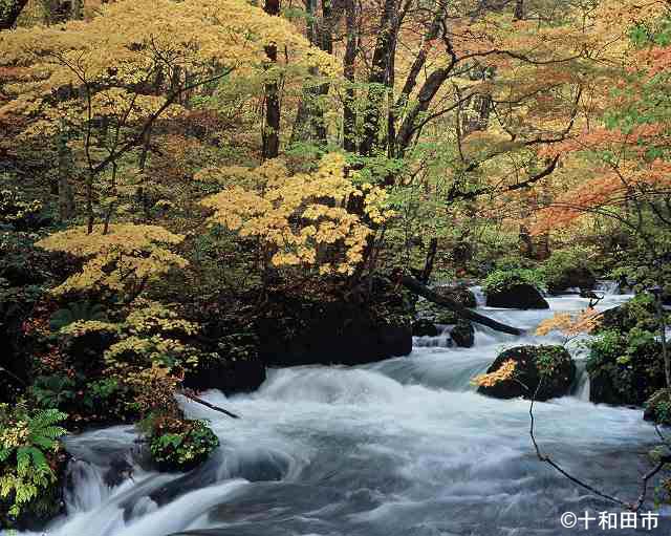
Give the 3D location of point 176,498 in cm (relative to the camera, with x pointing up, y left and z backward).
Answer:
(-280, 193, -676)

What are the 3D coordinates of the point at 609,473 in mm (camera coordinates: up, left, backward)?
(-2731, -3644, -7391)

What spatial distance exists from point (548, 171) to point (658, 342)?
18.4ft

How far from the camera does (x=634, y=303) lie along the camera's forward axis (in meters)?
9.45

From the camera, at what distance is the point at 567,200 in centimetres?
809

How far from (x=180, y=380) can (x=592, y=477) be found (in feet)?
18.7

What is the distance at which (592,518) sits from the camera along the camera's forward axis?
620 cm

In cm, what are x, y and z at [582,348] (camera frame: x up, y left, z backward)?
(-153, -468, -1053)

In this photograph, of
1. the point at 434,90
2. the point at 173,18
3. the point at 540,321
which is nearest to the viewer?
the point at 173,18

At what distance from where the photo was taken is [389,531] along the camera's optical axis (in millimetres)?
6211

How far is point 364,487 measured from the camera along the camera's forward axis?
730cm

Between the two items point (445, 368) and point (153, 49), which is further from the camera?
point (445, 368)

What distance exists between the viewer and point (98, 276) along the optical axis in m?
7.91

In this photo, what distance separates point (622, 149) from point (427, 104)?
5.10 m

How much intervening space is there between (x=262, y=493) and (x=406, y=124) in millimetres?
7800

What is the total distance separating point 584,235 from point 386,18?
12.5m

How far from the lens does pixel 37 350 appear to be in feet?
26.7

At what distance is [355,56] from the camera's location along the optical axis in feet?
41.5

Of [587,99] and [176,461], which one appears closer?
[176,461]

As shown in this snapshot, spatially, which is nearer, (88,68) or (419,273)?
(88,68)

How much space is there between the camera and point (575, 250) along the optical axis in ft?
58.2

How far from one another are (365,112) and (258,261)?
404 cm

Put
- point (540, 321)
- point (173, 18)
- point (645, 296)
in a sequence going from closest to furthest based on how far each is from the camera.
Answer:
point (173, 18), point (645, 296), point (540, 321)
